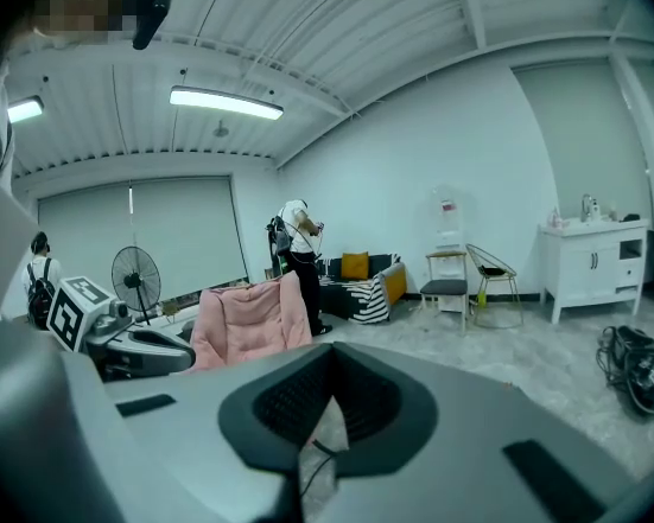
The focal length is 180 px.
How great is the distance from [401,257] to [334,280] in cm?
101.3

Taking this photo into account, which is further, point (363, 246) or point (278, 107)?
point (363, 246)

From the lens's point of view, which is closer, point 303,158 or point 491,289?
point 491,289

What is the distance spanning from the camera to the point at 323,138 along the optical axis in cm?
254.9

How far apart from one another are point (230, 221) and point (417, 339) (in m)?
3.340

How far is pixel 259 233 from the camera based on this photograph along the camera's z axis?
3157 millimetres

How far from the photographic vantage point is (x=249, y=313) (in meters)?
0.977

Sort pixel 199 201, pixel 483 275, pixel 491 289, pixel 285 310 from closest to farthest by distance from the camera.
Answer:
pixel 285 310 → pixel 483 275 → pixel 491 289 → pixel 199 201

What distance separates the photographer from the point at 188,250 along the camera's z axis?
247.7 centimetres

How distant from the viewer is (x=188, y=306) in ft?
8.040

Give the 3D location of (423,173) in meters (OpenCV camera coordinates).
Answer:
(1.082, -0.984, 1.718)

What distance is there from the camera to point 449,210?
1493mm

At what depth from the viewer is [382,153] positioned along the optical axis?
1.981 meters

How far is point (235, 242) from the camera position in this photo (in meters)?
3.060

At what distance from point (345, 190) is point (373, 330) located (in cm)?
193.7

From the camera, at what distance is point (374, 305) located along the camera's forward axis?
1.774m

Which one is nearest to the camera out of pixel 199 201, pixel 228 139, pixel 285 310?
pixel 285 310

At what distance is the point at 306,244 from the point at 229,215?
216.3 cm

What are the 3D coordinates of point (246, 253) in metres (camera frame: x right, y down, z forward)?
(-1.439, -0.141, 3.021)

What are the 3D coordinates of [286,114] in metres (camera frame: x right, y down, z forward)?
(-0.590, -2.091, 2.053)

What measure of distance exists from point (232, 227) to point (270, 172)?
53.34 inches

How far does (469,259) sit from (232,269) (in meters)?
3.512

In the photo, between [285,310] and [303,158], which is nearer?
[285,310]
